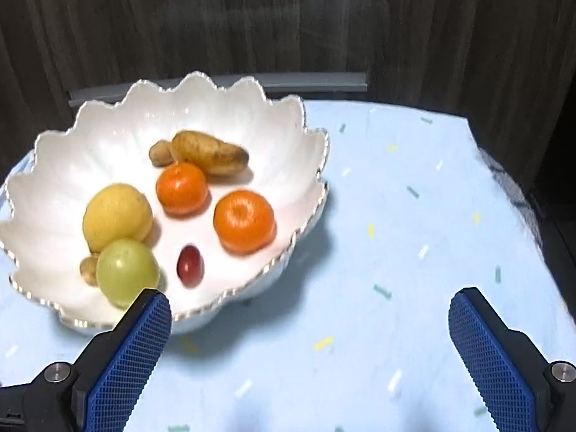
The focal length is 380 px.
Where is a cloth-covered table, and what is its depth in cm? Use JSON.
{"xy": [428, 254], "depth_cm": 29.5}
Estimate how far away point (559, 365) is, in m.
0.067
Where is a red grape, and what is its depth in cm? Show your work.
Pixel: (188, 266)
Edge pixels: (190, 244), (190, 288)
Size in pixels = 288 − 244 = 44 px
Actual size ≈ 3.3 cm
Distance from the camera = focal length × actual size / size in pixels = 380 × 3.3 / 44 = 28.5 cm
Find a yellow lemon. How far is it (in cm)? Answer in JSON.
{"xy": [116, 220], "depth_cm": 25.9}
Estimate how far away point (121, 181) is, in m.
0.357
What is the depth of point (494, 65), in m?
0.626
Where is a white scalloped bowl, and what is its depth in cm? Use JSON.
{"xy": [54, 180], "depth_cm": 30.9}
